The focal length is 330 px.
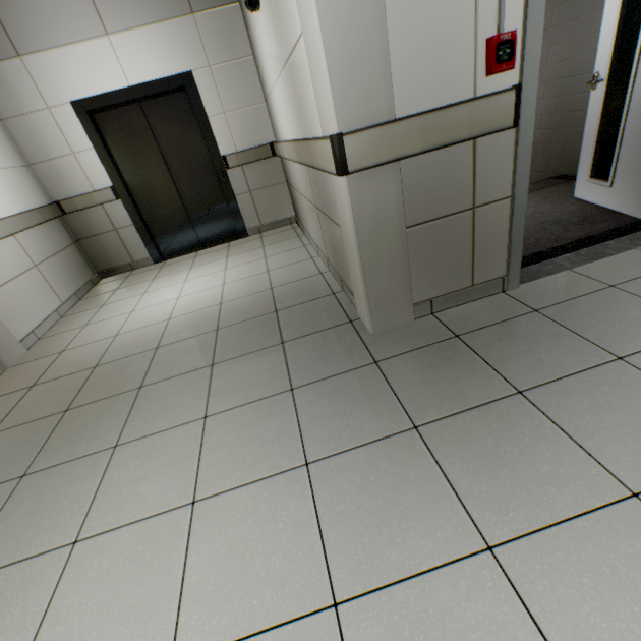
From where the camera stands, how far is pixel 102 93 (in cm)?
396

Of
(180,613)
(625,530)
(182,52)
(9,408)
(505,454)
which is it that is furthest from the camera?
(182,52)

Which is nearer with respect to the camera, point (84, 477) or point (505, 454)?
point (505, 454)

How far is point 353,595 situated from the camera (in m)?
0.98

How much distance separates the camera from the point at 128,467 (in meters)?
1.61

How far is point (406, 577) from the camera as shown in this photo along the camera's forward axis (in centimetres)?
99

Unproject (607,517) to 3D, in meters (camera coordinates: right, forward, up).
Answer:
(0.88, 1.00, -0.61)

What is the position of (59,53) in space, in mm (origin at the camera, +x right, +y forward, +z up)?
(-2984, 3724, 3052)

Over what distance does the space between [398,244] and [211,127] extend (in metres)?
3.76

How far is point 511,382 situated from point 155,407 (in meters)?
1.97

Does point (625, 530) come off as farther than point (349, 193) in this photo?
No

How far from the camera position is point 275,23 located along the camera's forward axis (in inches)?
87.6

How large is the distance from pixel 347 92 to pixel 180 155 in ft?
12.8

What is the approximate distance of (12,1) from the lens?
3.47m

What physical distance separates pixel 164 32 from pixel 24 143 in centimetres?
220

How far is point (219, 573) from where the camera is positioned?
1.11 m

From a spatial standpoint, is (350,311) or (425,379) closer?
(425,379)

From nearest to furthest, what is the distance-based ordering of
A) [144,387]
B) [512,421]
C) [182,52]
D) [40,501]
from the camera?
[512,421] < [40,501] < [144,387] < [182,52]

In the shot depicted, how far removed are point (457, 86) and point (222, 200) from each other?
4.00 meters

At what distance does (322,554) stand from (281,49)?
2.94 metres

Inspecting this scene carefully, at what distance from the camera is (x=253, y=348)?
2.29m

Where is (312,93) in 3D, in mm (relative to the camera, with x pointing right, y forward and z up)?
(-42, 1808, 1256)

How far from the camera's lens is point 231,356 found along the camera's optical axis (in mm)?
2264
